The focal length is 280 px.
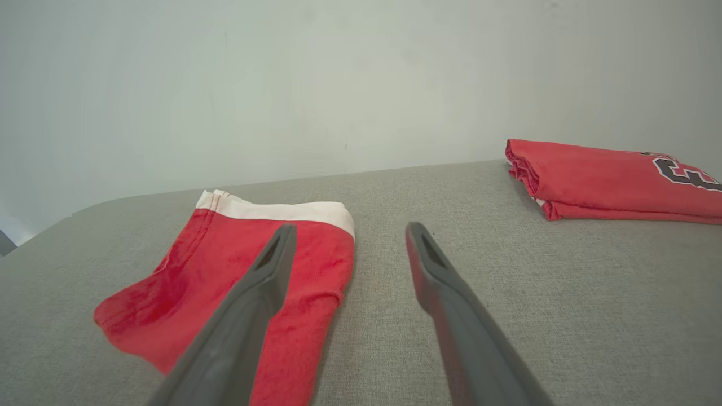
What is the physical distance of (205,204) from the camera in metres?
0.268

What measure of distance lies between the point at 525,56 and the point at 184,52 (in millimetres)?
654

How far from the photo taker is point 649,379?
156mm

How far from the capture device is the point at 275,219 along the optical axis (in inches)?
10.32

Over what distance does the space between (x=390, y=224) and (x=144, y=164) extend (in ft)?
2.280

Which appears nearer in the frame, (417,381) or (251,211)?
(417,381)

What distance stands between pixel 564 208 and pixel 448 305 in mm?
271

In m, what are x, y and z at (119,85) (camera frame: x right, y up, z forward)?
(-0.527, 0.304, 0.576)

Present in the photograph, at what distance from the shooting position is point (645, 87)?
0.492 meters

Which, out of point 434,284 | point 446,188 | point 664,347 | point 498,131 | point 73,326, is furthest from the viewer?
point 498,131

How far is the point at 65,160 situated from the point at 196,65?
0.484 metres

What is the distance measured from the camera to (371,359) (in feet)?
0.618

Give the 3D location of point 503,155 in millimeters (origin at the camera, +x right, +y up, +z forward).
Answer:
(304, 149, 587)

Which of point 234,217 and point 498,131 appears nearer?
point 234,217

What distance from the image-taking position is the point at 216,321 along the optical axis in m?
0.067

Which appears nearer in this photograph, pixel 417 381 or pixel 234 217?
pixel 417 381

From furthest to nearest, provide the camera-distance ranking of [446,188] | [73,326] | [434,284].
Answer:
[446,188] → [73,326] → [434,284]

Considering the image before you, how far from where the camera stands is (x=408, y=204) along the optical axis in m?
0.342

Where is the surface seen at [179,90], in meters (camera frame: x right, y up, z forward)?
(-0.389, 0.287, 0.574)

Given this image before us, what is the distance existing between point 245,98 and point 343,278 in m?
0.516

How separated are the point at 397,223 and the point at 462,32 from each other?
405 mm

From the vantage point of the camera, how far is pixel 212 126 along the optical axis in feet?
2.003

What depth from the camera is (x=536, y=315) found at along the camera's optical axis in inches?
7.83
